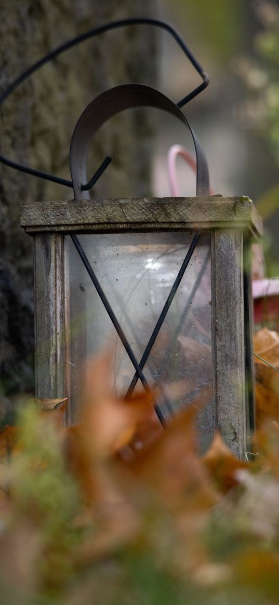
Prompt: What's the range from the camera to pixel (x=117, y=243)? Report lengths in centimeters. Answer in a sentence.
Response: The depth of pixel (x=117, y=243) is 60.4 cm.

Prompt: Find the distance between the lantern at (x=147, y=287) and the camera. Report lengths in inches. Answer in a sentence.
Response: In camera coordinates, the lantern at (x=147, y=287) has a depth of 23.8 in.

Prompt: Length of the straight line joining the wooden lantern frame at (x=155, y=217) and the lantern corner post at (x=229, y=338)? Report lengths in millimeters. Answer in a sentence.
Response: The wooden lantern frame at (x=155, y=217) and the lantern corner post at (x=229, y=338) are 94 mm apart.

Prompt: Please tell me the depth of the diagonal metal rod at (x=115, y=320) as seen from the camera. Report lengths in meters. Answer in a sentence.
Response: The camera sees the diagonal metal rod at (x=115, y=320) at a depth of 0.591 m.

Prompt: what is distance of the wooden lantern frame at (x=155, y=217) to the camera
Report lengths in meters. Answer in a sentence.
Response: The camera is separated from the wooden lantern frame at (x=155, y=217) by 0.583 m.

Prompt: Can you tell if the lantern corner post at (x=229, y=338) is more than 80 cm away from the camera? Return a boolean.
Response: false

